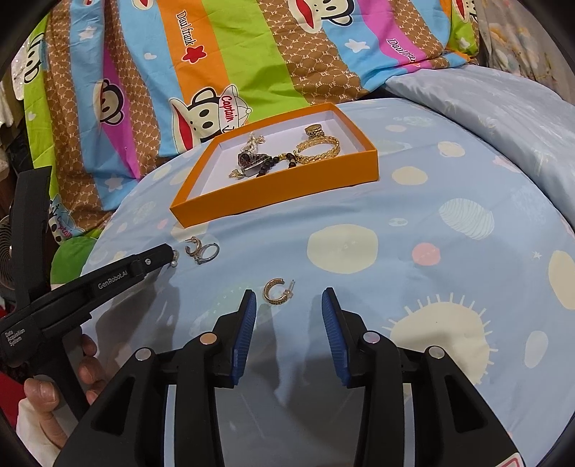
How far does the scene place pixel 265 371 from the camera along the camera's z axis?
109mm

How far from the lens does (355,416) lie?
0.080 m

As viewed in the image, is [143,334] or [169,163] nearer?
[143,334]

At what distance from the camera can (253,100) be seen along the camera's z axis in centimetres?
47.0

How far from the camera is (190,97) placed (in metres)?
0.441

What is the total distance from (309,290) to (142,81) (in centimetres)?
73.3

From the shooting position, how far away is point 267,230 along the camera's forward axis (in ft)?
0.606

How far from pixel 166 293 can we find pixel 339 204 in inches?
6.67

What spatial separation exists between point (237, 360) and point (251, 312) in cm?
3.5

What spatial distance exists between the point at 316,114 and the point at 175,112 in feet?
1.297

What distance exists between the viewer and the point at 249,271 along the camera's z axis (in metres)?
0.162

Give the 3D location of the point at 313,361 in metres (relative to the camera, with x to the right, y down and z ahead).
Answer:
(0.013, 0.064, 0.107)

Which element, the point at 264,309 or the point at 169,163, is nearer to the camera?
the point at 264,309

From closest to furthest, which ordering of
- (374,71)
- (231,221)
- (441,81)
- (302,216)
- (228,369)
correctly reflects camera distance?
(228,369) < (302,216) < (231,221) < (441,81) < (374,71)

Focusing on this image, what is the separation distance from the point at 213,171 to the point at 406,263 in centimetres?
28.6

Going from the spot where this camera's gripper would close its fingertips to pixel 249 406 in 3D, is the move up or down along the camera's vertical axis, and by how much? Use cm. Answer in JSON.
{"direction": "down", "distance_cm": 5.5}

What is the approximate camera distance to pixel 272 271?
0.509ft

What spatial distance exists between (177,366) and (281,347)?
2.53 inches

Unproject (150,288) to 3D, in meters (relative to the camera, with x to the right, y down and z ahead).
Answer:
(-0.135, 0.046, 0.184)

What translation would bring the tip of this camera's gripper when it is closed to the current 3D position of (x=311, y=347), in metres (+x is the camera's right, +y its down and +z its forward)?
(0.011, 0.022, -0.017)

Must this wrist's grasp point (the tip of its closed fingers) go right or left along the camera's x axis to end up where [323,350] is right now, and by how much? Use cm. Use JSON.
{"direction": "right", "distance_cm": 1.8}

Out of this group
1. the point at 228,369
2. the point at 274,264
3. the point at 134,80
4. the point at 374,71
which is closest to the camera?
the point at 228,369

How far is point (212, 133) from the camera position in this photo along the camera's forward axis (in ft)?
1.549

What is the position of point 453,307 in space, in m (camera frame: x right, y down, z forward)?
(0.094, 0.037, 0.097)

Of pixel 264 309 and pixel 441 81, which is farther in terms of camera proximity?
pixel 441 81

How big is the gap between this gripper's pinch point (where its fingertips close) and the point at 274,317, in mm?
14

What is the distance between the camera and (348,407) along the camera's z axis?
0.277 feet
